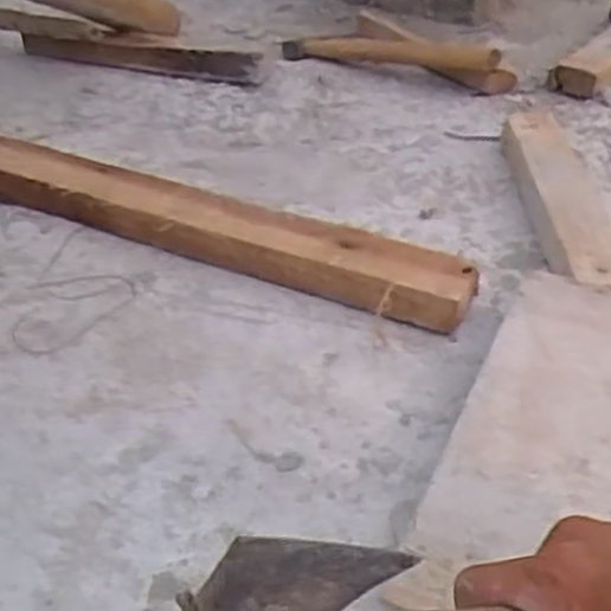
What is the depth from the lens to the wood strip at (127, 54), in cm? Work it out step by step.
Edge pixels: (22, 42), (260, 70)
Real span parallel to the image plane ≈ 33.5 cm
Span in the image = √((260 − 22)² + (70 − 42)²) = 240 px
Focal length ≈ 890 px
Distance = focal length × real span / span in the image = 890 × 33.5 / 240 = 124.2 cm
